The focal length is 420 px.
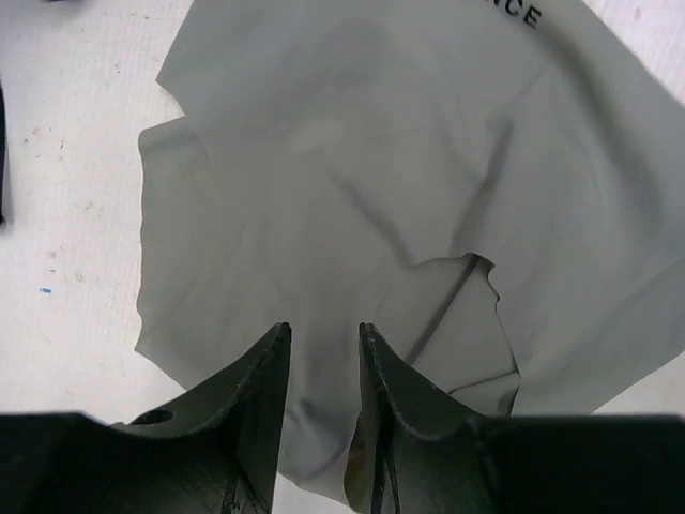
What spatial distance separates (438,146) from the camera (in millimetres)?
172

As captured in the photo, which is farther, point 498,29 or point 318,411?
point 318,411

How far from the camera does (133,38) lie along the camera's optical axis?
17.8 cm

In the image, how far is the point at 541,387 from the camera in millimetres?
181

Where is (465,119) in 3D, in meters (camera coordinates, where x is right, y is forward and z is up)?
(0.047, 0.169, 0.057)

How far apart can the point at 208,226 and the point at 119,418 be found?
0.11 metres

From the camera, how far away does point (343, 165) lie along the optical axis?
0.580 feet

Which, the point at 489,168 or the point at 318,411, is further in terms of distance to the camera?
the point at 318,411

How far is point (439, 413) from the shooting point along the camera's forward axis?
73mm

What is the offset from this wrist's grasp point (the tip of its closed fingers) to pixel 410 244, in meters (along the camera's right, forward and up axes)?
(0.034, 0.030, 0.031)

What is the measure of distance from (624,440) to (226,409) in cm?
6.2

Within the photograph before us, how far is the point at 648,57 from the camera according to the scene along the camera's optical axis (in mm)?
160

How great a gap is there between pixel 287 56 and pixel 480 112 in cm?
8.3

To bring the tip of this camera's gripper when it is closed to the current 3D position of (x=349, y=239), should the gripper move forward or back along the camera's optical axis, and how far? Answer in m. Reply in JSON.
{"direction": "forward", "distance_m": 0.033}

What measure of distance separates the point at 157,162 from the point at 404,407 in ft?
0.53

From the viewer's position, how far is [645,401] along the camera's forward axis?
178 mm

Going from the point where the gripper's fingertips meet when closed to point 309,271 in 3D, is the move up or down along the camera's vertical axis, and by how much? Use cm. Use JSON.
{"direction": "up", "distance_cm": 2.0}

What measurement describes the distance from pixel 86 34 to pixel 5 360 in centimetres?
16.1

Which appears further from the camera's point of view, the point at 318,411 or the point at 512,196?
the point at 318,411

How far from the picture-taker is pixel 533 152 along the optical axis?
168 mm

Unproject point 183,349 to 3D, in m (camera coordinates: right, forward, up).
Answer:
(-0.078, 0.196, -0.042)

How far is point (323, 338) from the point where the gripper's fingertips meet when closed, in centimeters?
4.2

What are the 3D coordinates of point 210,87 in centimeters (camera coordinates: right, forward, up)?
(-6.0, 17.7, 7.4)

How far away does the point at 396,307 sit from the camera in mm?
183

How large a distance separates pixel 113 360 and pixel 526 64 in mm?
226
